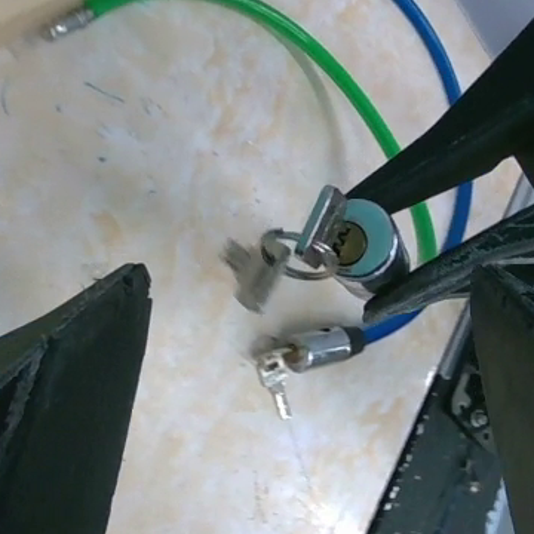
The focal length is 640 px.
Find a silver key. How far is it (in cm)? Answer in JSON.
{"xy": [269, 365], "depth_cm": 40.6}
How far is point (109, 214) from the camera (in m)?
0.353
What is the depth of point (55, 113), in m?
0.342
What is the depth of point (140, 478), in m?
0.340
